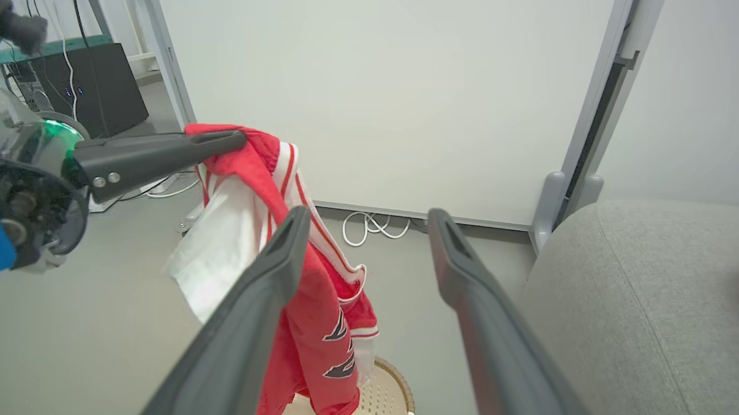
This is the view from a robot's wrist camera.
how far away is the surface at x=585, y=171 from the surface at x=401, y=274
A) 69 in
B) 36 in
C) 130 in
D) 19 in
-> D
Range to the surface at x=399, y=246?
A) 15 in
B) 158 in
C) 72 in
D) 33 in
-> D
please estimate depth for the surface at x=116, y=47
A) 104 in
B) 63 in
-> B
